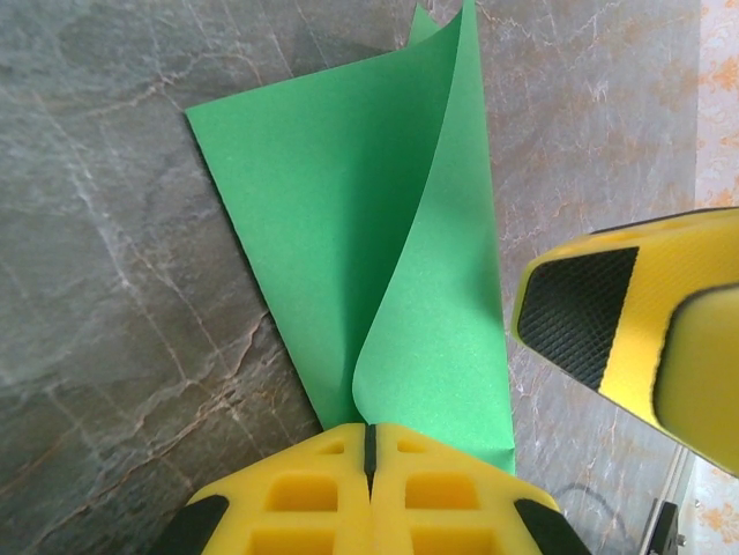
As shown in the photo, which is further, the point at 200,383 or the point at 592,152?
the point at 592,152

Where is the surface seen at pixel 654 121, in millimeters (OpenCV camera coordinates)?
(202, -109, 313)

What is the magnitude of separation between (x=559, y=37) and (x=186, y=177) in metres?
0.171

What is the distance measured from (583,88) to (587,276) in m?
0.155

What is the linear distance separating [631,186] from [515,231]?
166 millimetres

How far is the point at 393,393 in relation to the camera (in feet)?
0.318

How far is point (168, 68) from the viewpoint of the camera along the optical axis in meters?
0.066

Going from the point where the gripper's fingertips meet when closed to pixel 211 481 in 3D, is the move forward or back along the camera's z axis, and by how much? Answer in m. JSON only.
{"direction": "back", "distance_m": 0.019}

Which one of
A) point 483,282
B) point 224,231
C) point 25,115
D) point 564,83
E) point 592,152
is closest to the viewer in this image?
point 25,115

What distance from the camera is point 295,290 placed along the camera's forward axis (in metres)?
0.083

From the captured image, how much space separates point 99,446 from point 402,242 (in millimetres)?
61

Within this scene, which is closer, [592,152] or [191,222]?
[191,222]

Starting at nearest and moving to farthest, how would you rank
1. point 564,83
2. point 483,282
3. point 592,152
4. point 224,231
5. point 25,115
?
point 25,115, point 224,231, point 483,282, point 564,83, point 592,152

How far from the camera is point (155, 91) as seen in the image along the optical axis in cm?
6.5

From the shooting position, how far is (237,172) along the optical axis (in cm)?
7.4

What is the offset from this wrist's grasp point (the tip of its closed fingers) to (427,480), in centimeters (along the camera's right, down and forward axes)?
(0.9, -0.3, -2.3)

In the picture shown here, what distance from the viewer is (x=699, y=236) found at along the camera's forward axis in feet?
0.288

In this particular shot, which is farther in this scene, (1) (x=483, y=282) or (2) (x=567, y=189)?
(2) (x=567, y=189)

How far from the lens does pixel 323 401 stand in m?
0.091

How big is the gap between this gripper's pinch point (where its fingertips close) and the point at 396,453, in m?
0.018

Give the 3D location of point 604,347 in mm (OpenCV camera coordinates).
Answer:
(46, 13, 87)

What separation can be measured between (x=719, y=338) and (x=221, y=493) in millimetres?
64

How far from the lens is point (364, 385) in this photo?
94mm

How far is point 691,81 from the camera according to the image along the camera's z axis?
0.427 meters

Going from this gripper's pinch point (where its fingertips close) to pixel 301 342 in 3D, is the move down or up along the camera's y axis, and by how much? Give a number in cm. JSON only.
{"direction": "up", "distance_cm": 2.3}

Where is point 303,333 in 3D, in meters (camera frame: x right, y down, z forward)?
(-0.011, 0.010, 0.085)
